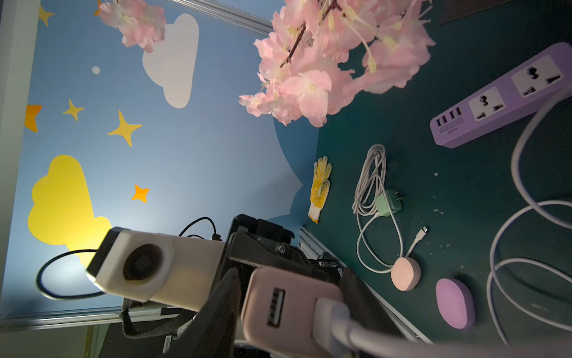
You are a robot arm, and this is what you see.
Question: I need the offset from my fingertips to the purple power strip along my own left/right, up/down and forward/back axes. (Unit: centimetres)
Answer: 28.2 cm to the right, 5.1 cm up and 20.4 cm forward.

